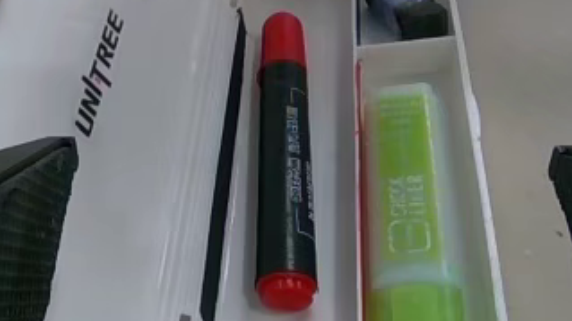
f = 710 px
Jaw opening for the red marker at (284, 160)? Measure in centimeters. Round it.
Roughly 2 centimeters.

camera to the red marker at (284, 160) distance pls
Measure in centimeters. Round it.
24 centimeters from the camera.

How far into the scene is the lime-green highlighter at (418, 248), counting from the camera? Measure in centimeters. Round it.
Estimated at 22 centimeters.

